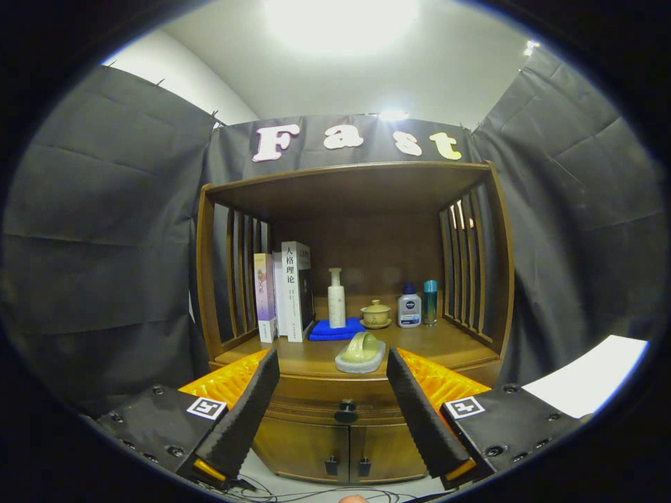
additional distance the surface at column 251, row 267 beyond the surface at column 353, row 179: 6.5 inches
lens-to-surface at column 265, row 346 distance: 17.9 inches
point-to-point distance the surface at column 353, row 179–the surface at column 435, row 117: 86.3 inches
